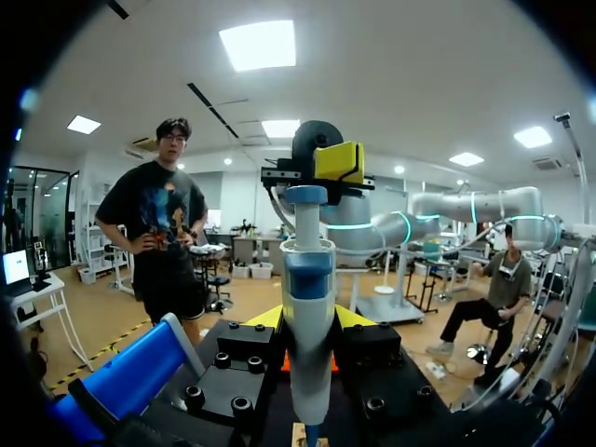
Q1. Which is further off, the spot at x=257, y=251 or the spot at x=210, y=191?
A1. the spot at x=210, y=191

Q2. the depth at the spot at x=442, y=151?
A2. 9.6 feet

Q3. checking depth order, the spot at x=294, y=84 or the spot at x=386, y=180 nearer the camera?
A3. the spot at x=294, y=84

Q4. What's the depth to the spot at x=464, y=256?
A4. 8.5 feet

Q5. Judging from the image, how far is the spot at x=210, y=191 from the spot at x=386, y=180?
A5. 17.1 feet

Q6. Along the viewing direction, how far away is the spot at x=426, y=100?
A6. 5.2 feet

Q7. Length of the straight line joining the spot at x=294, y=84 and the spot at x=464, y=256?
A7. 11.7 feet

